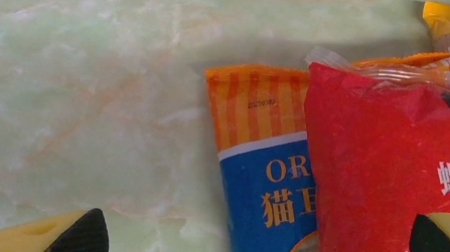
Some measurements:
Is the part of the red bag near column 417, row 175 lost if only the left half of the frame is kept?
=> yes
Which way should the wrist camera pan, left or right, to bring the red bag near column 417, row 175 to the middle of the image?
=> right
